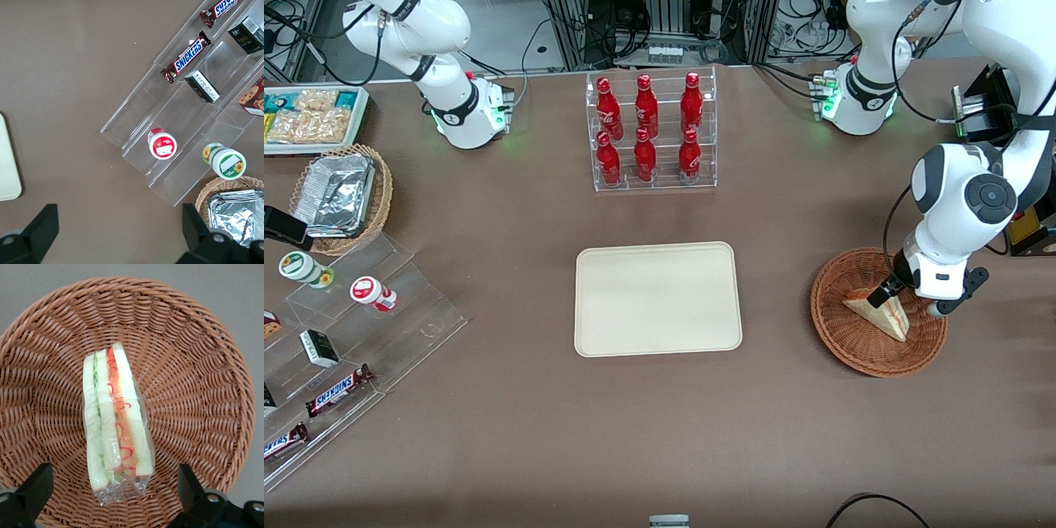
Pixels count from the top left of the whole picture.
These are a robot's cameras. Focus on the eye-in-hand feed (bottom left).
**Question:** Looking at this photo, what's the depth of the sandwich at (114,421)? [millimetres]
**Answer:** 177 mm

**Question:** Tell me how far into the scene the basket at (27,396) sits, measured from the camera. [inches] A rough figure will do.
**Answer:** 10 in

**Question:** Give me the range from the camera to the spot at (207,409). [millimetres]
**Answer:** 268 mm

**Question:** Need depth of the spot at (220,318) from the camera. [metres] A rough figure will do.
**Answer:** 0.27 m

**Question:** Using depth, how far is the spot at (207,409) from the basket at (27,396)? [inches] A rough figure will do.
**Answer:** 9 in

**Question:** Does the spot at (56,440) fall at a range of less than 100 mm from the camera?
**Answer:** nope

